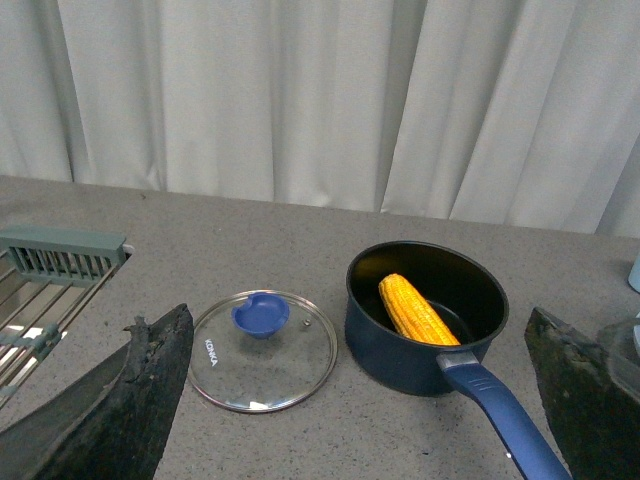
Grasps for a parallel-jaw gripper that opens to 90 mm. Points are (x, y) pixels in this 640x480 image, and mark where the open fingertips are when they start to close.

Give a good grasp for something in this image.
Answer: [[223, 335], [298, 331]]

